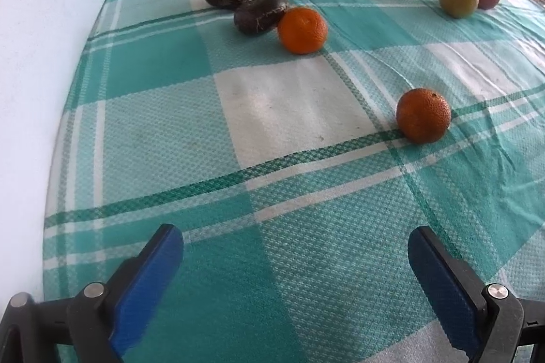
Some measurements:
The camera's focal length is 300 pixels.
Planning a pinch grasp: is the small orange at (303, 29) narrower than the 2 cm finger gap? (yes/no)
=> No.
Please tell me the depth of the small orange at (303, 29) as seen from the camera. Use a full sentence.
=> From the lens, the small orange at (303, 29) is about 0.191 m away.
